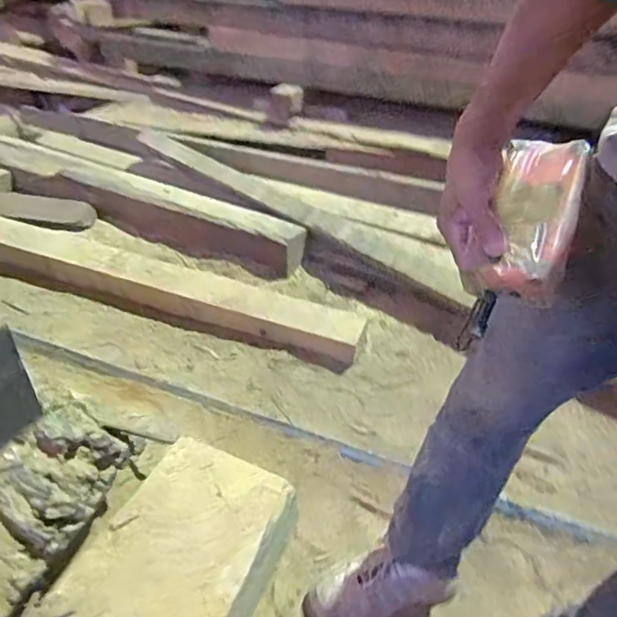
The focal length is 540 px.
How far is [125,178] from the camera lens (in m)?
1.899

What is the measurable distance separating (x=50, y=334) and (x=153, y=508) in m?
0.738

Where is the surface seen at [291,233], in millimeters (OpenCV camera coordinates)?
(-53, -229, 1635)

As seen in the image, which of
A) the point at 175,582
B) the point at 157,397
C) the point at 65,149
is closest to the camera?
the point at 175,582

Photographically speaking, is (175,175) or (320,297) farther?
(175,175)

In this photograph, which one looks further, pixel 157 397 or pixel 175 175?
pixel 175 175

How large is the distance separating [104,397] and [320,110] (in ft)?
4.807

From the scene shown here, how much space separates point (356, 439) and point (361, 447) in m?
0.028

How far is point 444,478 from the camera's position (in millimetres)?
768

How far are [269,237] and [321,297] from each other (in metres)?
0.248

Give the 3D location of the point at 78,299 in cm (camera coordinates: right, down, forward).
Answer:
(-67.3, -2.6, 157.1)

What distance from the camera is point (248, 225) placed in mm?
1681

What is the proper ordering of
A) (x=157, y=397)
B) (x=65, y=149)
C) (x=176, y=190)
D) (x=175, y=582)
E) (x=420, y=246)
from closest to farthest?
(x=175, y=582), (x=157, y=397), (x=420, y=246), (x=176, y=190), (x=65, y=149)

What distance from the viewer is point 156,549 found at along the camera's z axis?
799mm

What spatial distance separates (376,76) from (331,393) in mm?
1387

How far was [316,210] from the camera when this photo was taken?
67.76 inches

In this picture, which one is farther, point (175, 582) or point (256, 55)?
point (256, 55)

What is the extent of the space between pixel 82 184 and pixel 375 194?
1.027 metres

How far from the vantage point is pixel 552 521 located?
40.21 inches

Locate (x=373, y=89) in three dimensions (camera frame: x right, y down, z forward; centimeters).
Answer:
(25.9, -87.1, 213.7)

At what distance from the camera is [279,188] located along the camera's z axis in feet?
6.035

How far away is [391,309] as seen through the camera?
154.7 centimetres

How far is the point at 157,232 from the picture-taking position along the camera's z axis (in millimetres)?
1729
